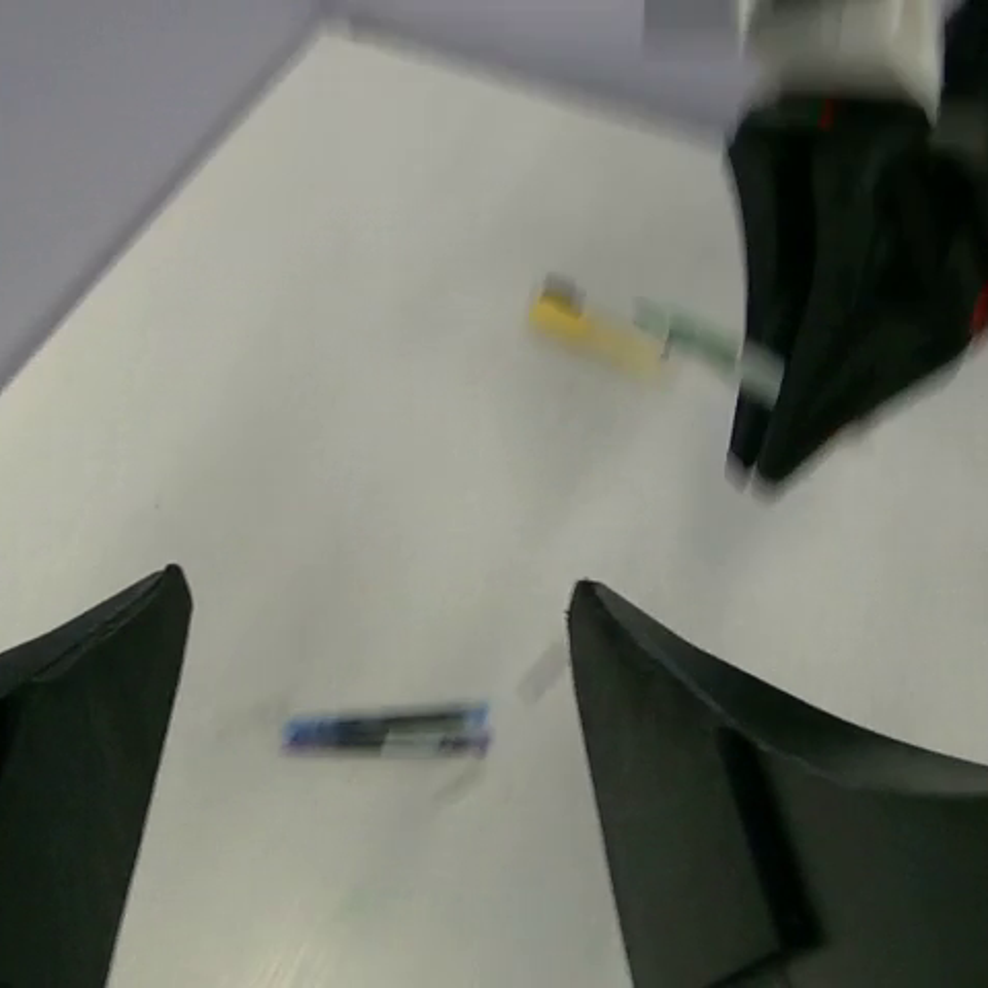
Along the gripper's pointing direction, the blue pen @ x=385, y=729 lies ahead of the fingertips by 11 cm.
